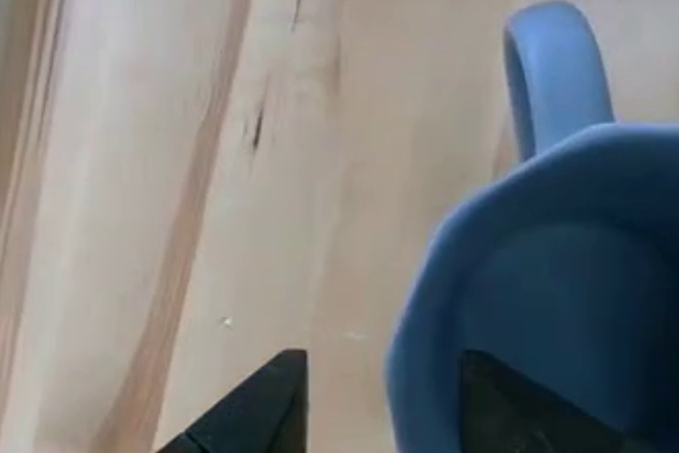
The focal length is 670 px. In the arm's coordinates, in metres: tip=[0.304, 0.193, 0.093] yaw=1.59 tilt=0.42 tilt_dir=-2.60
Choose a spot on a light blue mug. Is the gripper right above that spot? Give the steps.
Light blue mug: at (677, 270)
Going straight down, the gripper lands at: (397, 376)
Gap right in the picture ≈ 0.055 m
Gap up in the picture ≈ 0.018 m
Picture right, in the arm's axes = (cos(yaw), sin(yaw)) = (cos(1.59), sin(1.59)) = (-0.019, 1.000)
Picture up, in the arm's axes = (-sin(yaw), cos(yaw)) = (-1.000, -0.019)
Move = gap right · picture right + gap up · picture up = 0.055 · (-0.019, 1.000) + 0.018 · (-1.000, -0.019) = (-0.019, 0.055) m
Goal = tip + move = (0.304, 0.193) + (-0.019, 0.055) = (0.285, 0.248) m
Distance to move = √((-0.019)² + 0.055²) = 0.058 m
Lined up (within 0.02 m)? 0.058 ≥ 0.02, so no
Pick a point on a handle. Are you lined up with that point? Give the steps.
Handle: at (554, 54)
Going straight down, the gripper lands at: (397, 376)
Gap right in the picture ≈ 0.028 m
Gap up in the picture ≈ 0.057 m
Picture right, in the arm's axes = (cos(yaw), sin(yaw)) = (cos(1.59), sin(1.59)) = (-0.019, 1.000)
Picture up, in the arm's axes = (-sin(yaw), cos(yaw)) = (-1.000, -0.019)
Move = gap right · picture right + gap up · picture up = 0.028 · (-0.019, 1.000) + 0.057 · (-1.000, -0.019) = (-0.058, 0.027) m
Goal = tip + move = (0.304, 0.193) + (-0.058, 0.027) = (0.246, 0.220) m
Distance to move = √((-0.058)² + 0.027²) = 0.064 m
Lined up (within 0.02 m)? 0.064 ≥ 0.02, so no
